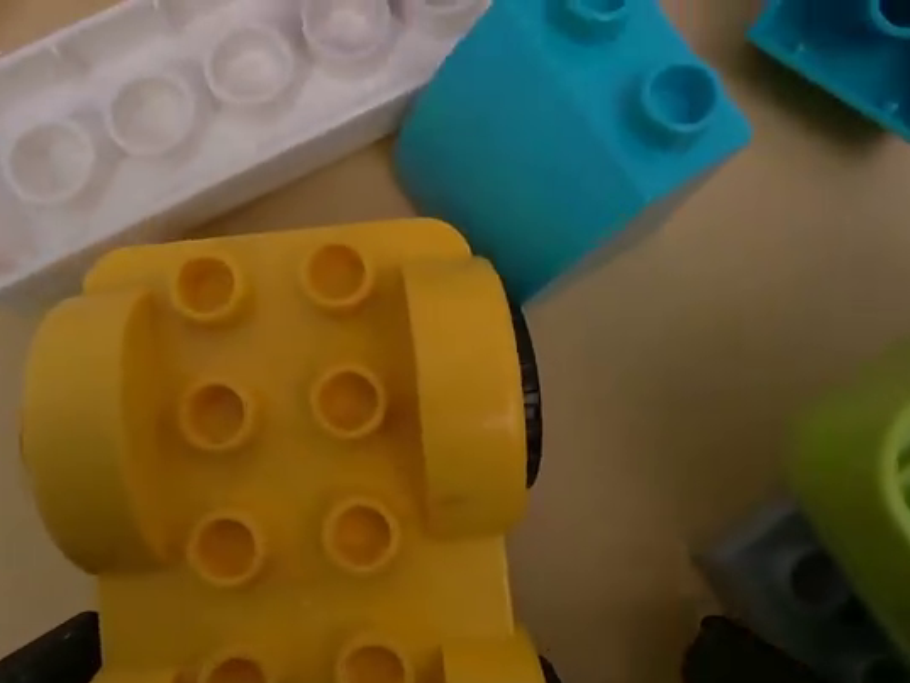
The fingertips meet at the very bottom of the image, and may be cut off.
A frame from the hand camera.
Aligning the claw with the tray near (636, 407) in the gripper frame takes 0.038m to the right and 0.027m up.
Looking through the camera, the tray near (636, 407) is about 0.105m away.
